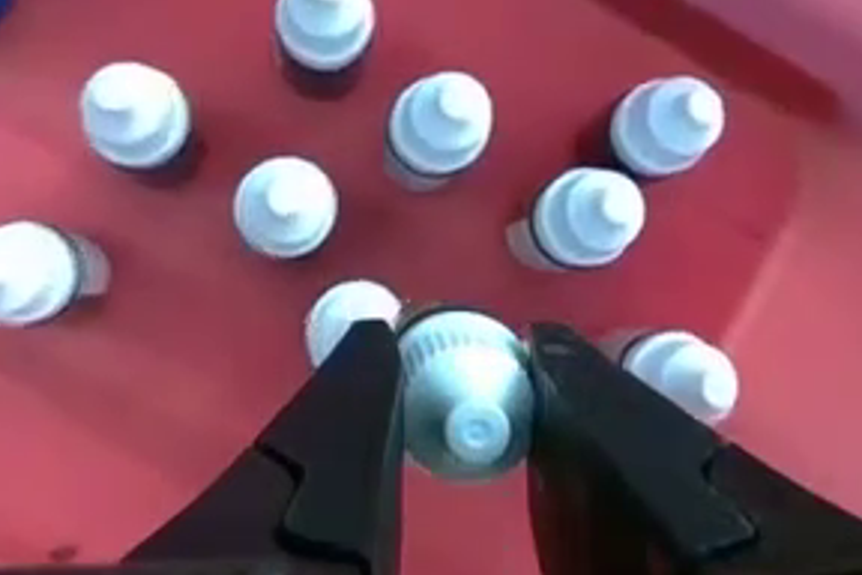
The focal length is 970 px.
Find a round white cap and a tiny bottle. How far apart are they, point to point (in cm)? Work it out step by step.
Round white cap: pixel (282, 196), depth ~ 16.1 cm
Tiny bottle: pixel (441, 112), depth ~ 16.3 cm
Difference in the image plane ~ 3.0 cm
Depth difference = 16.3 - 16.1 = 0.2 cm
Straight-line distance = sqrt(difference in the image plane**2 + depth difference**2) = sqrt(3.0**2 + 0.2**2) = 3.0 cm
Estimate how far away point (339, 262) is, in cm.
20.4
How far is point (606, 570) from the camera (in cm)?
7.4
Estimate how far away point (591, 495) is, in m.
0.077
